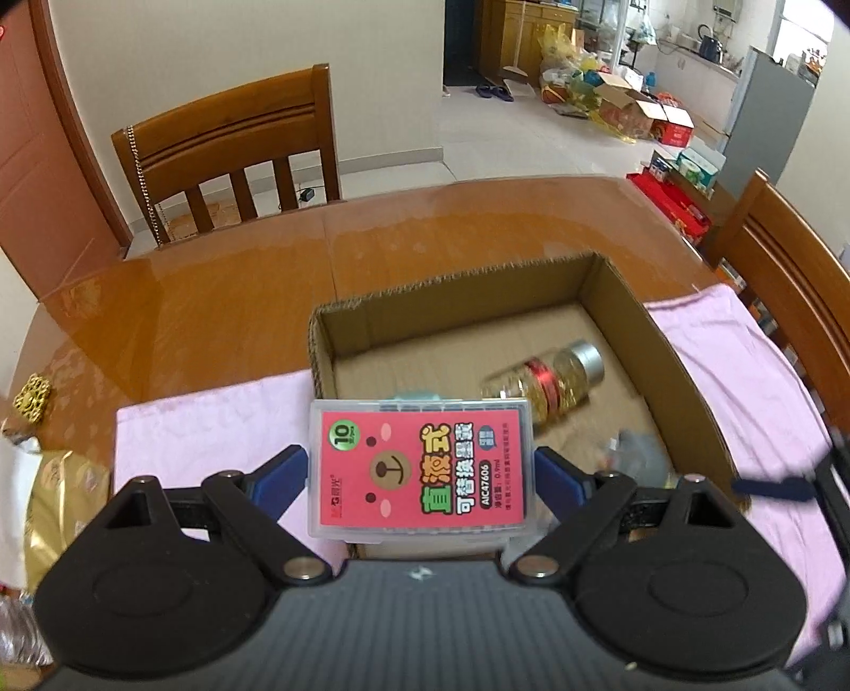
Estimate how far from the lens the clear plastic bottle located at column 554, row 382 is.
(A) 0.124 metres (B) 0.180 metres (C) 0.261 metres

(C) 0.261 metres

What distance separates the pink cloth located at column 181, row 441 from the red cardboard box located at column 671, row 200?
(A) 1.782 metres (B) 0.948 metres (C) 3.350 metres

(A) 1.782 metres

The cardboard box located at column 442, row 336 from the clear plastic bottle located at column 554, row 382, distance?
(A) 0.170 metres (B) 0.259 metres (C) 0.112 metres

(C) 0.112 metres

